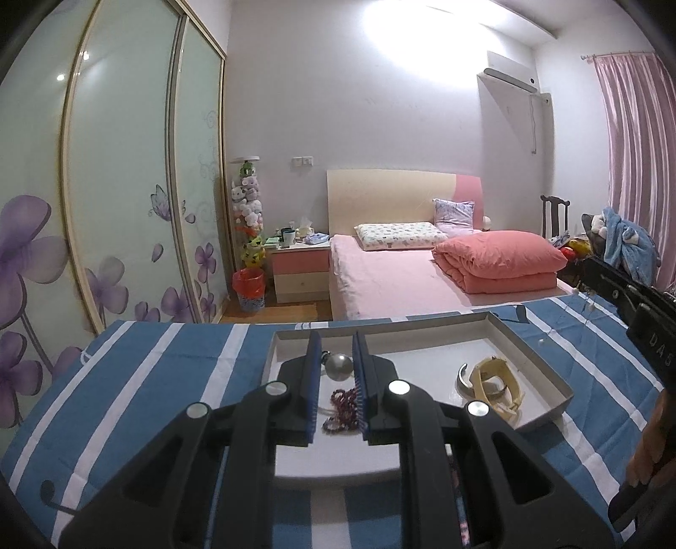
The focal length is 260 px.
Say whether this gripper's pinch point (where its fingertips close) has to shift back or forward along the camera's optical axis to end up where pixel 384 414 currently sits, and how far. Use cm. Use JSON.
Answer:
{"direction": "back", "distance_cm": 6.1}

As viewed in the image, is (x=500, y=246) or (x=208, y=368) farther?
(x=500, y=246)

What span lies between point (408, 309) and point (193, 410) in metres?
1.060

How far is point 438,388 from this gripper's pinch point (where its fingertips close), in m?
0.200

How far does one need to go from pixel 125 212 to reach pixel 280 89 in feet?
5.495

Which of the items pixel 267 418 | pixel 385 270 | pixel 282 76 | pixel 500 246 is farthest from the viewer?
pixel 282 76

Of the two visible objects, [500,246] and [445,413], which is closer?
[445,413]

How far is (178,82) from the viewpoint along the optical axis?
962 millimetres

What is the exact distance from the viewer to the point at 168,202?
117.5cm

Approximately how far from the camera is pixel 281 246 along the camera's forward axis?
1928 millimetres

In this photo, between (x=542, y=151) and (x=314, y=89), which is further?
(x=542, y=151)

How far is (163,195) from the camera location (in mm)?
1113

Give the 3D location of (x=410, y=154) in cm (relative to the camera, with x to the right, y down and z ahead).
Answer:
(63.9, -105.3, 203.9)

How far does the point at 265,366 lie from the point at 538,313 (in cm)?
48.6

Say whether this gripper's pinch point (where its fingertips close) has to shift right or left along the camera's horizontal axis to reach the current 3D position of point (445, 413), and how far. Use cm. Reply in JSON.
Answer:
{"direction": "right", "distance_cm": 3.4}

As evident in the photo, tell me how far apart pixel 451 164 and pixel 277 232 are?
5.593 feet

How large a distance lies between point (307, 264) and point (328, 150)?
966 mm

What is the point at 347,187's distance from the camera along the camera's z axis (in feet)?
6.737

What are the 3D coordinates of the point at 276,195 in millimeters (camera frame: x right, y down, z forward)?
(-513, -673, 2080)

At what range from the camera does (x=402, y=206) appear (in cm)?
212.0

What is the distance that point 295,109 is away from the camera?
1839mm

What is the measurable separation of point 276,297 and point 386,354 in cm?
188.8

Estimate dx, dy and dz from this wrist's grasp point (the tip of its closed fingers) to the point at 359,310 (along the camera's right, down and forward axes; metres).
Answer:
(0.091, 0.113, 0.939)

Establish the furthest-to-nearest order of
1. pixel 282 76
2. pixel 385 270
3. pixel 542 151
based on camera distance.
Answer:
pixel 542 151 > pixel 282 76 > pixel 385 270

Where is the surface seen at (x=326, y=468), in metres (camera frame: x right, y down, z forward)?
(-0.010, 0.167, 0.179)

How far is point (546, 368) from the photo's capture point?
221 millimetres

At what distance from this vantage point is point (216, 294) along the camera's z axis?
1.826 meters
